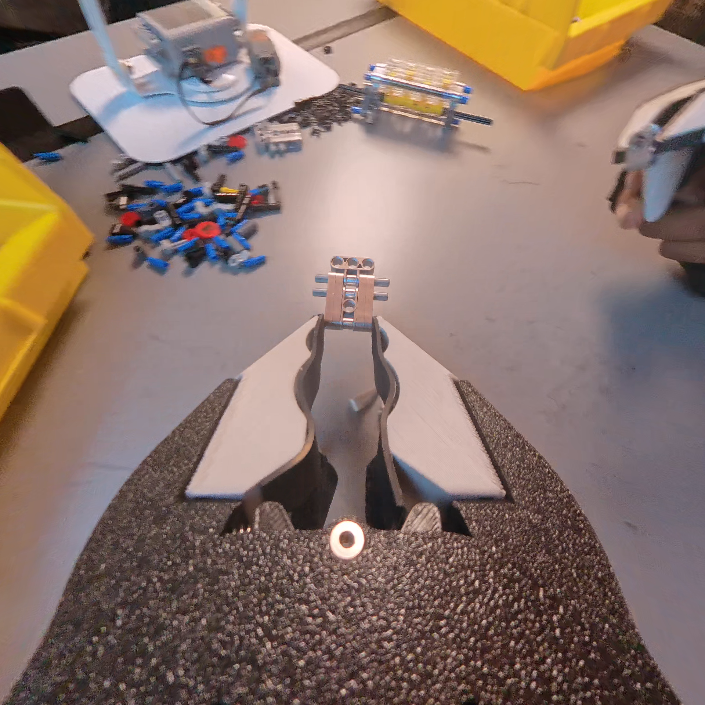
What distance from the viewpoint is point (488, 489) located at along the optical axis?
64 mm

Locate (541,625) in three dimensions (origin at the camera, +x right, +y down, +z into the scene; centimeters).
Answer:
(2.7, 3.9, 4.3)

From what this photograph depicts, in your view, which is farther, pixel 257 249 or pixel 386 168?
pixel 386 168

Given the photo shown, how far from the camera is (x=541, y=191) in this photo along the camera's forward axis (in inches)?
10.44

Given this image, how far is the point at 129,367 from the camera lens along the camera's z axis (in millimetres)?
183

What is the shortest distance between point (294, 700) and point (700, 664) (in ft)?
0.733

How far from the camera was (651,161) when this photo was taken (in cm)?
12.0

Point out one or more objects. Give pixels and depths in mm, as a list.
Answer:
- grey beam-and-pin assembly (350, 292): 152 mm
- loose grey pin (362, 402): 176 mm
- grey motor box (191, 38): 264 mm
- yellow-and-blue frame model (414, 91): 265 mm
- grey table (496, 343): 203 mm
- white base plate (152, 122): 271 mm

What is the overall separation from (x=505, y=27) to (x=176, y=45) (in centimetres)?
31.9

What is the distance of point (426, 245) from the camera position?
235mm

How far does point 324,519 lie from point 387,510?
0.111 feet

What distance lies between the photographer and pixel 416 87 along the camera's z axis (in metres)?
0.262

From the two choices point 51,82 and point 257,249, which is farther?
point 51,82

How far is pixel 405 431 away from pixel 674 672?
195 millimetres

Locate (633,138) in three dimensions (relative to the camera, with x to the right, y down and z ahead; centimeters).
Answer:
(11.4, -8.7, 12.0)

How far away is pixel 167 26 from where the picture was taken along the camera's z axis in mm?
259

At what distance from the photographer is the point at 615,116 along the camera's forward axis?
31.7 cm
